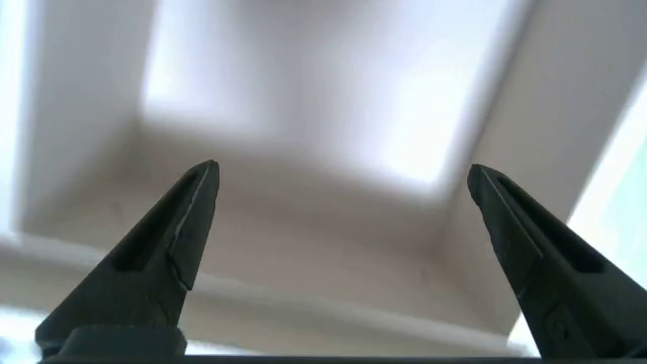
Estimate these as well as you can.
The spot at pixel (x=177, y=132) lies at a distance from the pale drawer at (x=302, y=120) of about 12.2 centimeters.
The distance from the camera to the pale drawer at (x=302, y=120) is 32.5 centimeters.
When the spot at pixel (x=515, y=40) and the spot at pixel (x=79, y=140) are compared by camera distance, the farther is the spot at pixel (x=515, y=40).
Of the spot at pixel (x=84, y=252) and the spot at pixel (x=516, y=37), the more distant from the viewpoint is the spot at pixel (x=516, y=37).
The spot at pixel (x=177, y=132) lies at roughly 32.1 centimeters from the camera.
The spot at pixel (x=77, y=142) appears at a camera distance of 22.7 centimeters.
